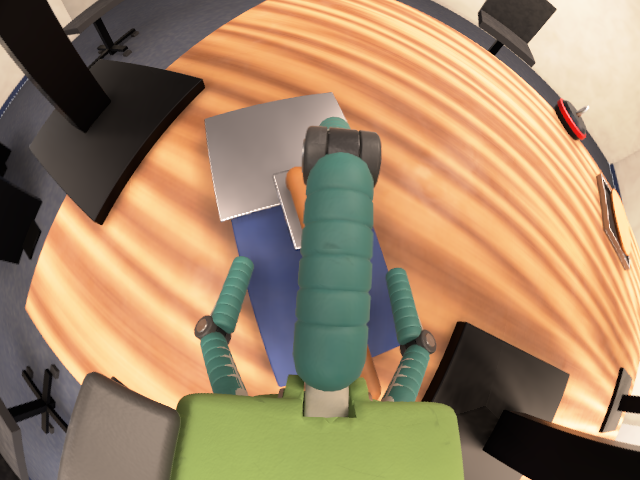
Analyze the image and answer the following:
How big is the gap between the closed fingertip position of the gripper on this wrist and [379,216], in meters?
0.09

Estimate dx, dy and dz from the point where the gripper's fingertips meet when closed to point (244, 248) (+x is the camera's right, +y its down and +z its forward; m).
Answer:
(-0.054, 0.008, 0.033)

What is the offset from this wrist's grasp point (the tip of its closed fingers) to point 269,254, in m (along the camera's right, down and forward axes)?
(-0.037, 0.012, 0.034)

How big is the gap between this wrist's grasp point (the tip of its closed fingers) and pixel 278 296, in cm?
5.8

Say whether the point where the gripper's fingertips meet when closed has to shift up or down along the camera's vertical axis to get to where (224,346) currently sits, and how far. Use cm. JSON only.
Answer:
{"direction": "down", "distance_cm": 5.2}

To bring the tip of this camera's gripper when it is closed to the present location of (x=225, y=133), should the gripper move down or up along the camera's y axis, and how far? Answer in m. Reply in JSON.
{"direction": "up", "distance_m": 0.085}

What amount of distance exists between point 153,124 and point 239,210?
0.455ft

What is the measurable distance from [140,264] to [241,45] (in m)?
0.28

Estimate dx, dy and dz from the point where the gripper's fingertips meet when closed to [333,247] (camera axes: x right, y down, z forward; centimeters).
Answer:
(0.0, 0.4, -9.1)

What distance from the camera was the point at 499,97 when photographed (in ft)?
0.92

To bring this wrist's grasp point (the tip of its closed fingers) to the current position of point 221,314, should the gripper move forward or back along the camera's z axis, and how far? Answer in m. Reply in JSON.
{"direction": "back", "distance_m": 0.019}

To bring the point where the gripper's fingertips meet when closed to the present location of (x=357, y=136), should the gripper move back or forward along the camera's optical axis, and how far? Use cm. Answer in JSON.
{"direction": "back", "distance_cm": 8.4}

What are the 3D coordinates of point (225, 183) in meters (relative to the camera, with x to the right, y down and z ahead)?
(-0.070, -0.042, 0.169)

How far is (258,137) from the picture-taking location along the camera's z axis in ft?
0.59

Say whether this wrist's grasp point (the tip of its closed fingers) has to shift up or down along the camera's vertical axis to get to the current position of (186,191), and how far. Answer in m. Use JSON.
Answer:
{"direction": "up", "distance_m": 0.039}

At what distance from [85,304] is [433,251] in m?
0.33

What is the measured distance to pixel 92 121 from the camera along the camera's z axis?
0.17m

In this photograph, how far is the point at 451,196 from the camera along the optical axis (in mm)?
216

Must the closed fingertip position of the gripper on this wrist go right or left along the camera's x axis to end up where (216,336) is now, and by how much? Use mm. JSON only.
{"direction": "left", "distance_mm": 52}

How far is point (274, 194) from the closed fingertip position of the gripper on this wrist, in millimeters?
61
